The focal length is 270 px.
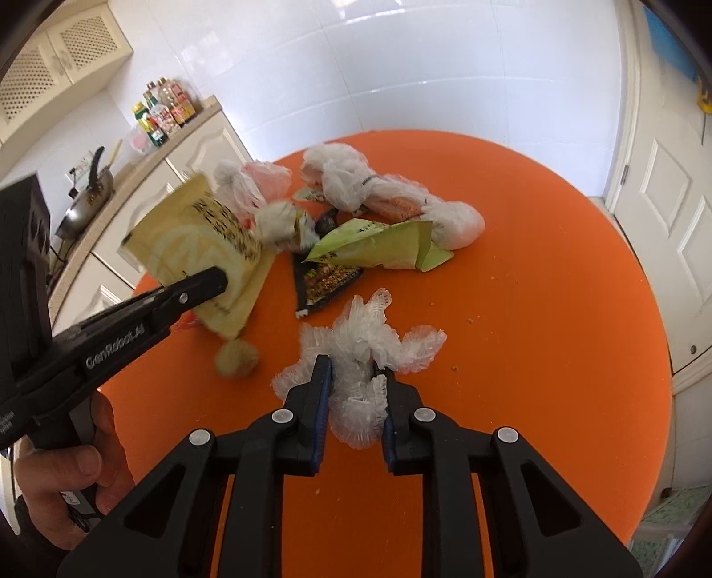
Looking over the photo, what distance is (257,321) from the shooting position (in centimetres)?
20.0

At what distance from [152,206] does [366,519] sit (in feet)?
3.088

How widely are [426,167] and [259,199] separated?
164mm

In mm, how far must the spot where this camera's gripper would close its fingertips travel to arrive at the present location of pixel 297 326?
69

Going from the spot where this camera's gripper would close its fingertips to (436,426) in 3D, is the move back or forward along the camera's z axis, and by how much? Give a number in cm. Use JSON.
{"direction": "back", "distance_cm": 5.7}

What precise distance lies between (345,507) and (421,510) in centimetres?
3.9

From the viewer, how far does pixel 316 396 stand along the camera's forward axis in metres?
0.089

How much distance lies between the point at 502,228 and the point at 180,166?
1.010 meters

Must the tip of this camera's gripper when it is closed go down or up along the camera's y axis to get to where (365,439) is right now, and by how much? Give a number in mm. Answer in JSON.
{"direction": "down", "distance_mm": 19}

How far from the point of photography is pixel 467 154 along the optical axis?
0.234 meters

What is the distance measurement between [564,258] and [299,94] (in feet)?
3.620

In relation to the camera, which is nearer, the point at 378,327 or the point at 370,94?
the point at 378,327

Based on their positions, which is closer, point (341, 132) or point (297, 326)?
point (297, 326)

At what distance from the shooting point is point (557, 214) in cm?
16.4

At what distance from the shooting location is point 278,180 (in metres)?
0.287

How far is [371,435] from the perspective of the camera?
0.298ft

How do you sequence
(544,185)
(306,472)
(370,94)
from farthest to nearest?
(370,94)
(544,185)
(306,472)

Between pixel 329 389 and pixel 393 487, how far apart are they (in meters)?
0.066

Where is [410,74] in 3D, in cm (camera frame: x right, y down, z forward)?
(22.0, -79.3, 74.3)

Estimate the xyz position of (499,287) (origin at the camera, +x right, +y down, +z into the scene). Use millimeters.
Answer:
(93, -3, 153)

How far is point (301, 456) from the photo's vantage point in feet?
0.216

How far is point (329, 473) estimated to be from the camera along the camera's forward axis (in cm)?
12.5

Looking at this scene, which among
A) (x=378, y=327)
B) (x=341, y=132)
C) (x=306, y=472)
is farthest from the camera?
(x=341, y=132)

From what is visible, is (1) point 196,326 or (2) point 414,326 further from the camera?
(1) point 196,326

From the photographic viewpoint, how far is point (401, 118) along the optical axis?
0.908 meters

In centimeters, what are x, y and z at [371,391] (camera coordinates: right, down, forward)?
(0.8, 3.7, 9.9)

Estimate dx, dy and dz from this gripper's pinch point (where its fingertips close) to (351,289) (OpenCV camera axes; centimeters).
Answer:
(0.0, -3.9, 5.7)
